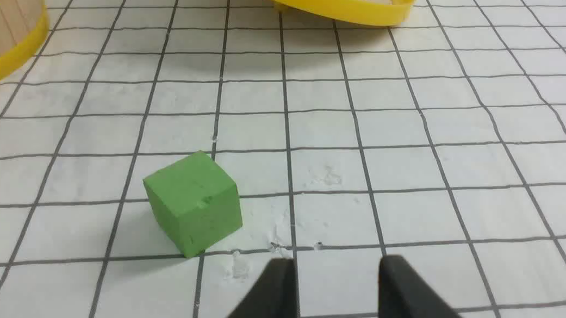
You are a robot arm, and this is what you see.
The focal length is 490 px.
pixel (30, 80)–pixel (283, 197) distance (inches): 8.7
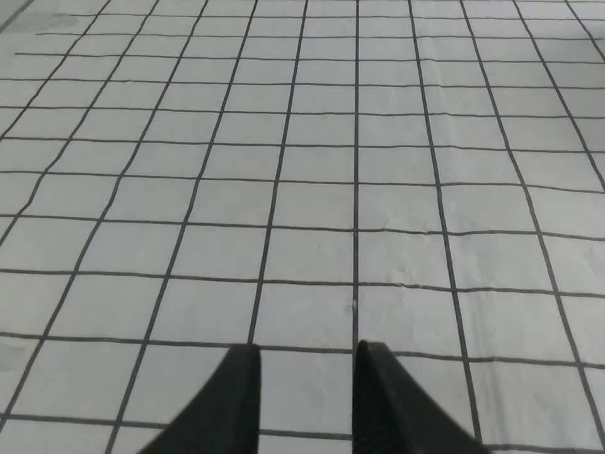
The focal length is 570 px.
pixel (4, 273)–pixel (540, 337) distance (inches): 10.3
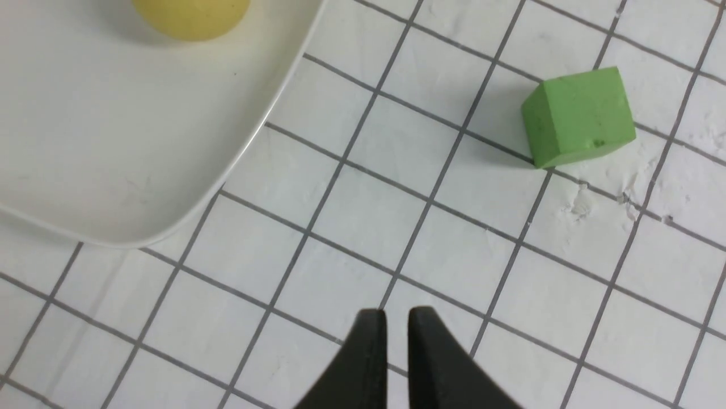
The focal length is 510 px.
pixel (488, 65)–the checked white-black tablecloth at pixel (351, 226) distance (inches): 4.3
